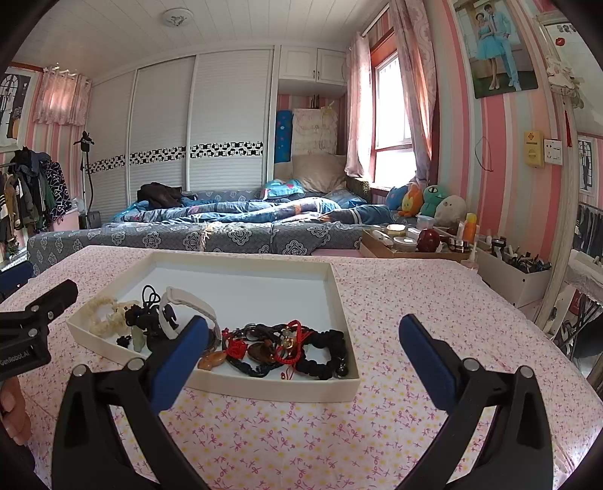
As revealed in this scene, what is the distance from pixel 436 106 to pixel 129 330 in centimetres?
157.4

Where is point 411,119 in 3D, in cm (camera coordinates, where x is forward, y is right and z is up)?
(116.8, 68.5, 79.9)

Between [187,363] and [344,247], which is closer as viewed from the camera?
[187,363]

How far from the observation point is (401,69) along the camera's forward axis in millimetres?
1095

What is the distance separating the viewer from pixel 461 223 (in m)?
0.705

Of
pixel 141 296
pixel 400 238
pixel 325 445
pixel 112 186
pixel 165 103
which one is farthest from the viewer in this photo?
pixel 112 186

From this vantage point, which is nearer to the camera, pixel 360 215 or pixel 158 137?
pixel 360 215

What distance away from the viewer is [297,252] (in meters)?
0.793

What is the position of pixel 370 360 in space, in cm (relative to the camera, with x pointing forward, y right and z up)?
(22.1, 7.4, -12.2)

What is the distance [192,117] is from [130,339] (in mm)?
2923

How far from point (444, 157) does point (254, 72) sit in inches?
94.97

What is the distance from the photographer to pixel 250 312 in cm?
29.5

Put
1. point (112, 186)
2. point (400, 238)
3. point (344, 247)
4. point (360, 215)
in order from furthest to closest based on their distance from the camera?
point (112, 186) → point (360, 215) → point (344, 247) → point (400, 238)

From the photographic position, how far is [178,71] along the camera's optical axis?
203.0 cm

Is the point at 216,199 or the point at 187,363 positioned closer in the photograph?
the point at 187,363

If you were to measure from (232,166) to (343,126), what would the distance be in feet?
4.758

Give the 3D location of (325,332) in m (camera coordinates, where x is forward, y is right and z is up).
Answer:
(0.241, 0.026, -0.093)

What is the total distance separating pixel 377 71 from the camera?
75.98 inches

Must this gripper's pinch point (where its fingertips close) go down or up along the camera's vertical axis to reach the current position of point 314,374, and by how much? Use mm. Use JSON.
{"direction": "down", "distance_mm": 79}

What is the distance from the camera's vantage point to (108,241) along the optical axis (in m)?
0.701

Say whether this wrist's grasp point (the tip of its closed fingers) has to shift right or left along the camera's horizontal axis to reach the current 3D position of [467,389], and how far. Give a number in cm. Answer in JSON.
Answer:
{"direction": "right", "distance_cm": 5.2}

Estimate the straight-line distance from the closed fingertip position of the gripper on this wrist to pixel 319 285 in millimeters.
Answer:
248

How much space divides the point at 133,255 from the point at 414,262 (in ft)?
2.120

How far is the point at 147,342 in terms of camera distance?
194 millimetres

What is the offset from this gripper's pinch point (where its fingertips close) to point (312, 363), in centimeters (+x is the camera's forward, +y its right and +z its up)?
(6.3, 0.8, -6.9)

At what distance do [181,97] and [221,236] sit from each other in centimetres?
262.3

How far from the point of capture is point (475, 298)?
330 millimetres
